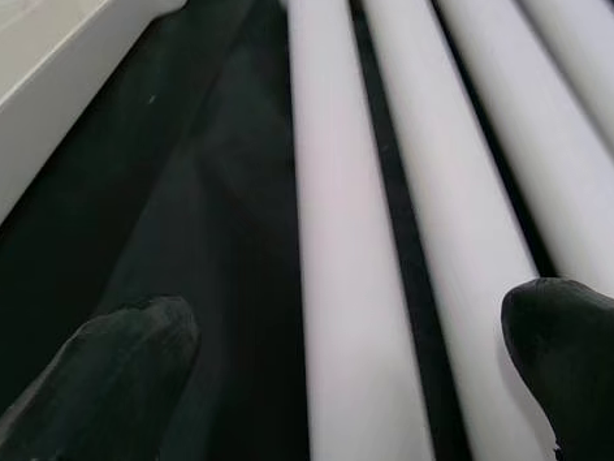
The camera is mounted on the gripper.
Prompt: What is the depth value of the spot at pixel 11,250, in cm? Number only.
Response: 18.7

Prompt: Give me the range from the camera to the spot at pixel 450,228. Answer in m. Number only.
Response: 0.148

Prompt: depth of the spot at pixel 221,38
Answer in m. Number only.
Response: 0.305

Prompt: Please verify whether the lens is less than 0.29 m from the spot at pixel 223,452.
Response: yes

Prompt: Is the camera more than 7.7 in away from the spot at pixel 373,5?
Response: yes

